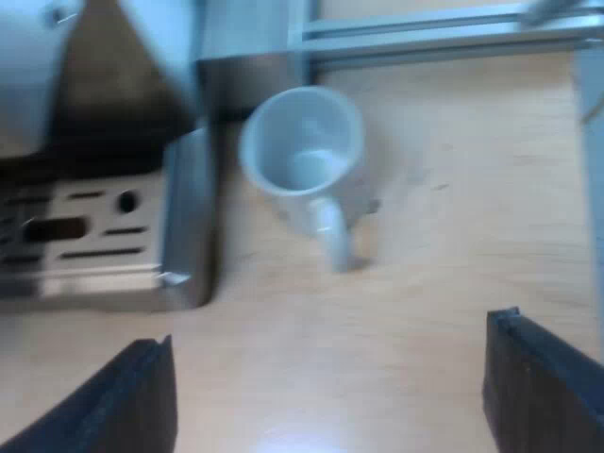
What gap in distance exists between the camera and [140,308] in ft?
1.49

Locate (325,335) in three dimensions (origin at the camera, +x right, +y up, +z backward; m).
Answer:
(0.011, -0.076, -0.441)

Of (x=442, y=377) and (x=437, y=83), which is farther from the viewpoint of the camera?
(x=437, y=83)

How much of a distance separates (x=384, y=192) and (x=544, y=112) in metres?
0.15

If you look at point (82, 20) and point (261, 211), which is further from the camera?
point (261, 211)

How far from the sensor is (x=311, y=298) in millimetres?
453

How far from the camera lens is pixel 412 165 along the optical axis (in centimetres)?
47.8

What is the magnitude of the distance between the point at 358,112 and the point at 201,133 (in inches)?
5.41

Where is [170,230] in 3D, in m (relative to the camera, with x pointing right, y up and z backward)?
(-0.104, 0.005, -0.427)

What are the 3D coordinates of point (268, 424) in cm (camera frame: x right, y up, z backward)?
(-3.1, -13.8, -42.6)

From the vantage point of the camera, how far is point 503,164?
46.7cm

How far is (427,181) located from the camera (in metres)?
0.47

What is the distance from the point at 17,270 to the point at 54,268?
1.15 inches

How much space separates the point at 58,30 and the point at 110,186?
0.597ft

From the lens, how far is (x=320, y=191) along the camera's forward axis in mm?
381

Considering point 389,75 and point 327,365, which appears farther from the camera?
point 389,75

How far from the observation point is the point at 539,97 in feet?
1.58

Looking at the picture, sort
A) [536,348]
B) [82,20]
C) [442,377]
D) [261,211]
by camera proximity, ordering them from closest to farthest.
[536,348] < [82,20] < [442,377] < [261,211]

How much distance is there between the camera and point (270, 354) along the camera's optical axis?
44.3 cm

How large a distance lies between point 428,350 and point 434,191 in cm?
12.9

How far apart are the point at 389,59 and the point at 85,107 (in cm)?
25.4

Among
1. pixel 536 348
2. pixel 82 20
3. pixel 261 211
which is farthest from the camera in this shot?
pixel 261 211

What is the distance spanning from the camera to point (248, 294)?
46.1 centimetres
